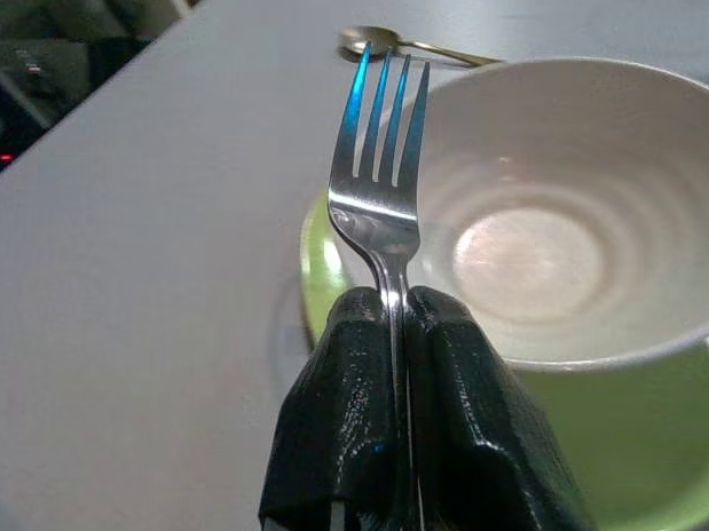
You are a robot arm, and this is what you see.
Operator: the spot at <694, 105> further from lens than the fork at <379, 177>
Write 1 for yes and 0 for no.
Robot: 1
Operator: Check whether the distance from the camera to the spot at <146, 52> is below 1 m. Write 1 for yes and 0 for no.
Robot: 1
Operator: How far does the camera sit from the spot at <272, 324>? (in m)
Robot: 0.250 m.
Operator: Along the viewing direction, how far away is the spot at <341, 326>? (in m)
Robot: 0.078 m.
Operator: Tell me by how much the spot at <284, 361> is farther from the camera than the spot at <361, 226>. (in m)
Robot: 0.115 m.
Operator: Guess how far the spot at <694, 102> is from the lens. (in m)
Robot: 0.176 m.
